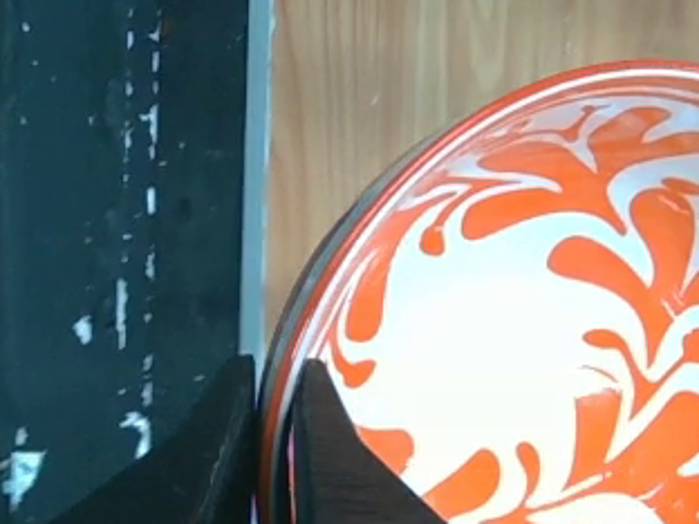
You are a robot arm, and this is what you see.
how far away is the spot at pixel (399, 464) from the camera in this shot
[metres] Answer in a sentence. Measured from the camera, the spot at pixel (399, 464) is 0.182 m away.
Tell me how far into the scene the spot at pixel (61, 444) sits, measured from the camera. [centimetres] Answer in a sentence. From the lens, the spot at pixel (61, 444) is about 27.9 cm away.
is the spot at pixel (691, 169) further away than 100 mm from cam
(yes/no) yes
